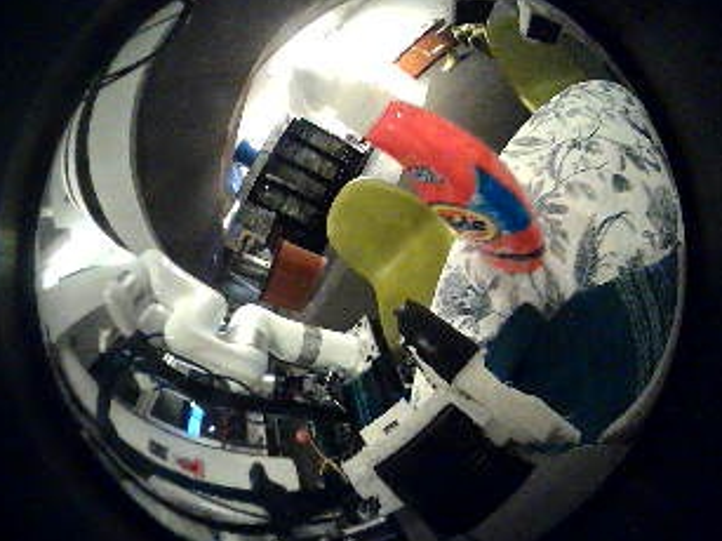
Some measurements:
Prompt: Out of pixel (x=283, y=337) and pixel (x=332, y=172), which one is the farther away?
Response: pixel (x=332, y=172)

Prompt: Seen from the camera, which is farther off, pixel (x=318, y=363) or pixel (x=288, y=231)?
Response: pixel (x=288, y=231)

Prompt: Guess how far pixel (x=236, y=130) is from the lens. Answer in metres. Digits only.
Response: 2.07

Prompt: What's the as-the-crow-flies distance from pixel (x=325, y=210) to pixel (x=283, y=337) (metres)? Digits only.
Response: 3.69

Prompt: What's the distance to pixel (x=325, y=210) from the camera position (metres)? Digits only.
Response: 3.70

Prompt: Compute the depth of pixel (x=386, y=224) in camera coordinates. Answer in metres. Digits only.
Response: 0.80

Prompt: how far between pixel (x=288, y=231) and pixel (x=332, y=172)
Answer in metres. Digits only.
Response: 1.54

